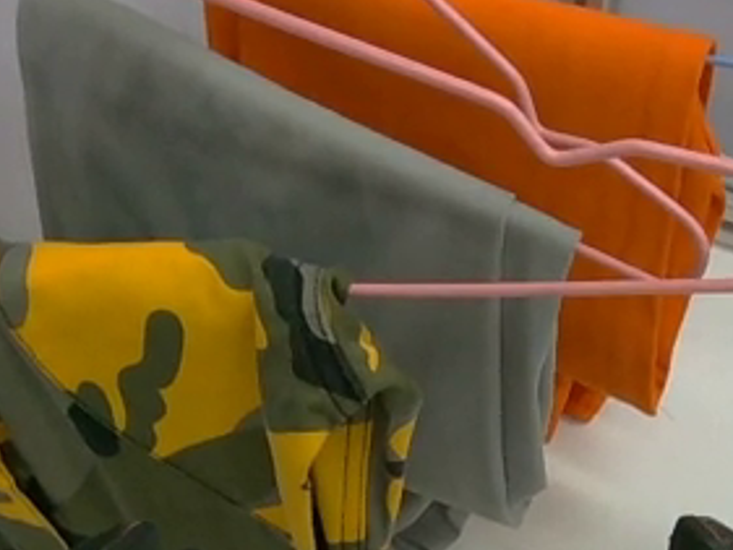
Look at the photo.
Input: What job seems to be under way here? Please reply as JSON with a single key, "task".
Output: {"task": "handling clothes on hangers"}
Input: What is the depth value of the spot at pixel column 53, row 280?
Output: About 36.3 centimetres.
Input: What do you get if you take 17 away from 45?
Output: Taking 17 away from 45 leaves 28.
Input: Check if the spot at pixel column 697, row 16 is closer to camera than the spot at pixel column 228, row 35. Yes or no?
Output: No.
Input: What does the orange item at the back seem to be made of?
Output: Woven fabric, perhaps cotton.
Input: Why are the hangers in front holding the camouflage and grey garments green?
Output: They're pink, not green.
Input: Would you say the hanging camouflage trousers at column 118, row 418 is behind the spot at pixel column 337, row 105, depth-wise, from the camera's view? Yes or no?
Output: No.
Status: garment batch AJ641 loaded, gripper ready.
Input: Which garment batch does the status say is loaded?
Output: The loaded garment batch is AJ641.
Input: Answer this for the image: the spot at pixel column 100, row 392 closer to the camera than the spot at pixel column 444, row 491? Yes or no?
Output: Yes.
